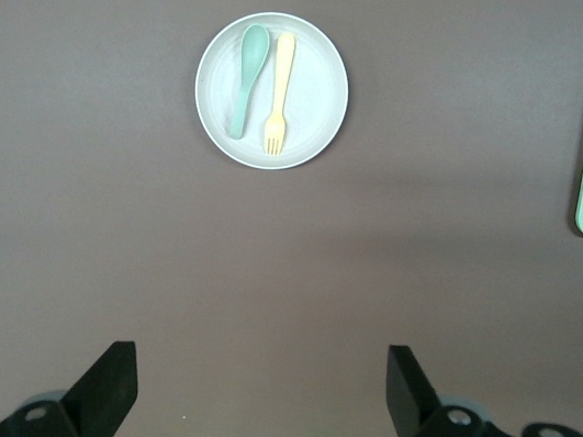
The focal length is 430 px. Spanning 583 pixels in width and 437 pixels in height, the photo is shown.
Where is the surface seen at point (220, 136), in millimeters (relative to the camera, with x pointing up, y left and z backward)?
(111, 97, -576)

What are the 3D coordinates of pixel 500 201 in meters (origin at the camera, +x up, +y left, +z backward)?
(0.024, -0.297, -0.604)

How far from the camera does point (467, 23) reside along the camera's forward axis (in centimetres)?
55.4

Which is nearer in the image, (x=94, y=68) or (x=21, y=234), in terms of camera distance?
(x=94, y=68)

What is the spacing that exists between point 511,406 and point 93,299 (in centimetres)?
66.3

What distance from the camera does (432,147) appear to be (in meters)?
0.588

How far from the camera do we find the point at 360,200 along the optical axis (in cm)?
60.3

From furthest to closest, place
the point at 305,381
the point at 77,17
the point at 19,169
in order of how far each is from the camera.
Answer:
the point at 305,381 → the point at 19,169 → the point at 77,17

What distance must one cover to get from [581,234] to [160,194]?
1.997ft

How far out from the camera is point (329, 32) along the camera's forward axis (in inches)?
21.90

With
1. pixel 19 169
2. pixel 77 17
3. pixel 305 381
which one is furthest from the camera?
pixel 305 381

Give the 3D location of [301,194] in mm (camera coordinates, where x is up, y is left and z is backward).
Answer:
(33, -14, -600)

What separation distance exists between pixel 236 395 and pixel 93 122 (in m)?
0.456

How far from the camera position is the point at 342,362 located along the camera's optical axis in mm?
654

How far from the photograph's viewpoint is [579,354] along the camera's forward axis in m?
0.655

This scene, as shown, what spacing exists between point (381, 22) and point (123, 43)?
1.125 feet

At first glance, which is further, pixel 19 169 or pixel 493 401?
pixel 493 401

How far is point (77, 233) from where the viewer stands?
0.608 m

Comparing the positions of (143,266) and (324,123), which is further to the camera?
(143,266)

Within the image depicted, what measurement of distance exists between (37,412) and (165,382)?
602 mm

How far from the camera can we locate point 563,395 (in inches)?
26.34

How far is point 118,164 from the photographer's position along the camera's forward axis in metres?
0.588

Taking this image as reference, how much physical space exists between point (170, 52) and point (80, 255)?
31.6 cm
